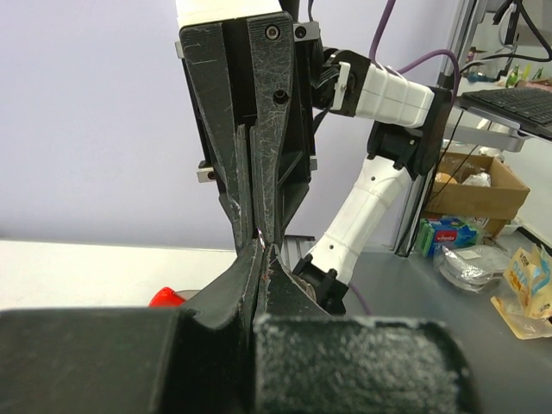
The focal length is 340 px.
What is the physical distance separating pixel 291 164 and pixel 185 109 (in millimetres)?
562

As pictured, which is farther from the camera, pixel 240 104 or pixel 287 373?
pixel 240 104

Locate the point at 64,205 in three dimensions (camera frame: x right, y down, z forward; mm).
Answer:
(-491, -12, 786)

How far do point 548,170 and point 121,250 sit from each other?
216.3 cm

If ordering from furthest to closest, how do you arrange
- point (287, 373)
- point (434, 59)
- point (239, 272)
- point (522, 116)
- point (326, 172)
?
point (326, 172) > point (434, 59) > point (522, 116) > point (239, 272) > point (287, 373)

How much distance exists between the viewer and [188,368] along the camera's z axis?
4.2 centimetres

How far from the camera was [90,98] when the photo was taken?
67.5cm

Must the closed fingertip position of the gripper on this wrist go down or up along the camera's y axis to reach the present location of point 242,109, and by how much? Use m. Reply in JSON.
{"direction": "up", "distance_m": 0.071}

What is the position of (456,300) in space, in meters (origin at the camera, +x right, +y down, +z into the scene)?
(0.375, 0.184, 0.691)

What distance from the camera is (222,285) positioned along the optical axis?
0.095 metres

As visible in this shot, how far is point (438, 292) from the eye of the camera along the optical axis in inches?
27.90

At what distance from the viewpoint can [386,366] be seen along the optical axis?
3.1cm

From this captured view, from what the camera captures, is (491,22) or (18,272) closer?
(491,22)

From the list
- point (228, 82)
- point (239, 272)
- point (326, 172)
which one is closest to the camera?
point (239, 272)

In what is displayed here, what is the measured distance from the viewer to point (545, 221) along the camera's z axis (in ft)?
6.218

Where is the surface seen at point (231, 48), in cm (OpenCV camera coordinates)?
(-2.2, -8.5, 17.7)

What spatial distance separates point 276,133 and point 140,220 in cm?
71.8

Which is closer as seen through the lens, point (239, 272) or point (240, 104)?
point (239, 272)

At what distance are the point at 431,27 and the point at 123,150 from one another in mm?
657

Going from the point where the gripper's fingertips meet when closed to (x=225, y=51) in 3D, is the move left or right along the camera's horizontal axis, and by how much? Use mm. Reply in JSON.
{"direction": "left", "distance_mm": 20}

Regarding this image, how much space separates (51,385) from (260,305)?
2.16 inches

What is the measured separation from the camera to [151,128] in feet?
2.320

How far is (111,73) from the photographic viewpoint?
2.141 ft

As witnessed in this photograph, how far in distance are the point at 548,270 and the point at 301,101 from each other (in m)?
0.582

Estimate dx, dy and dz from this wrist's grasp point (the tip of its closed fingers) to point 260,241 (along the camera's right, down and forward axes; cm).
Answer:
(-0.1, -0.3, 1.4)

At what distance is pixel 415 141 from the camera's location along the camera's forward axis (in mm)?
468

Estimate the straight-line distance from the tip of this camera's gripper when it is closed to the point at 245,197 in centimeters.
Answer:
3.2
